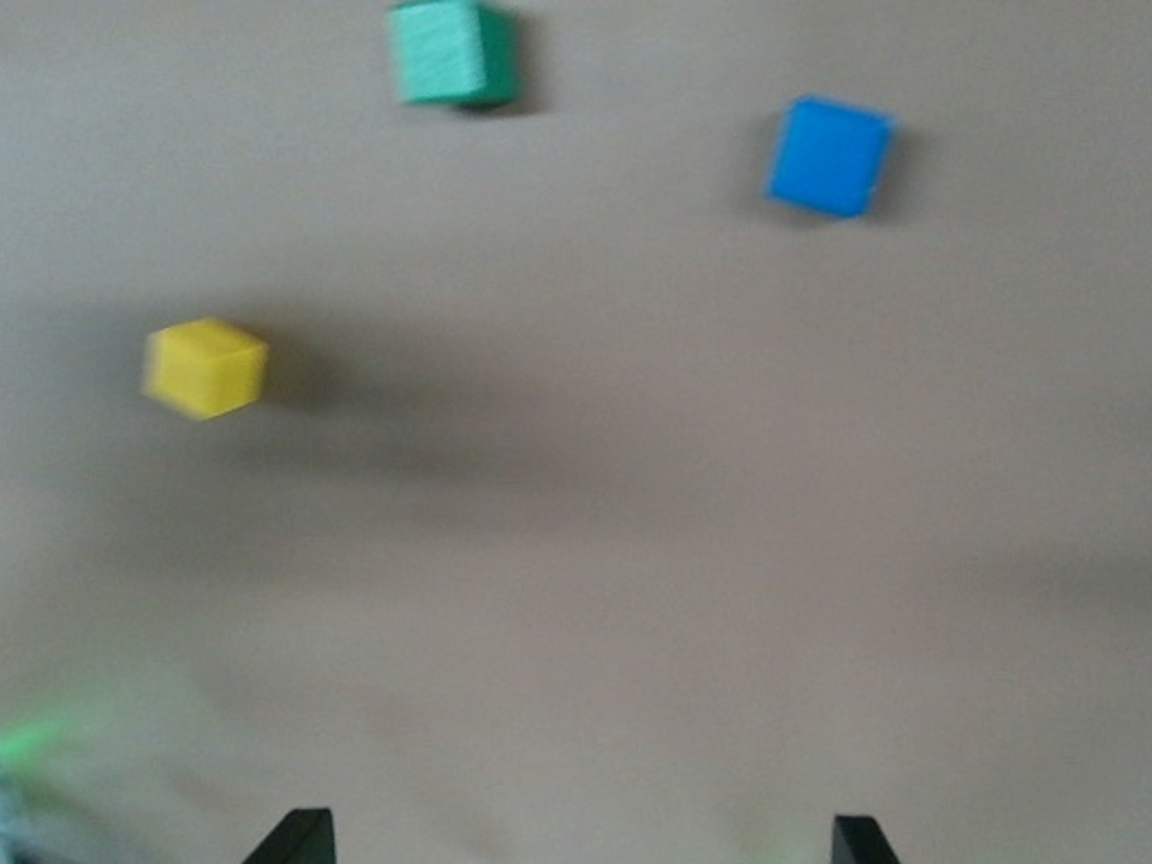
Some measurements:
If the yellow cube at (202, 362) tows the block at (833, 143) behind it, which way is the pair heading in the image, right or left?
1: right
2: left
2
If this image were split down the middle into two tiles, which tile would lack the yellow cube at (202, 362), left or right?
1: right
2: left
1
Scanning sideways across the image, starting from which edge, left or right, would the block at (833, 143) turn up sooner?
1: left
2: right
2
